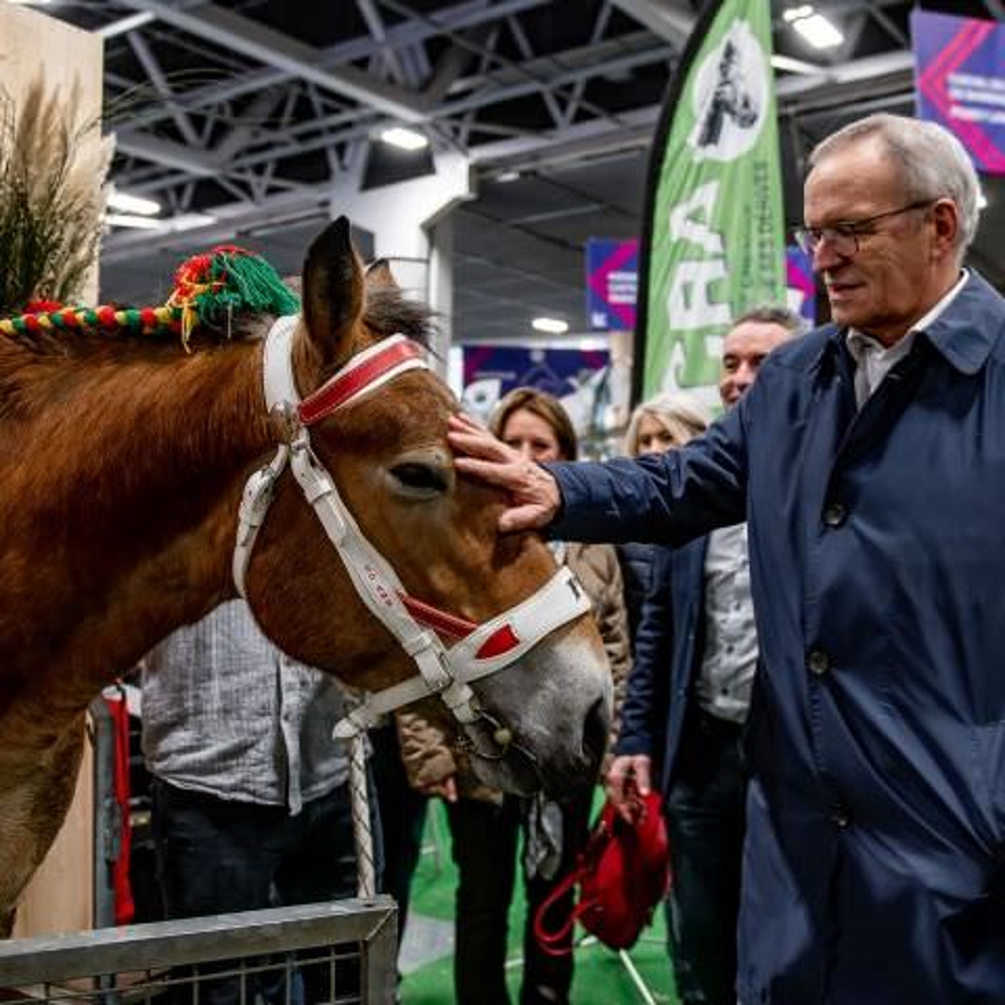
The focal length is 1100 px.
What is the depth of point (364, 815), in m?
1.326
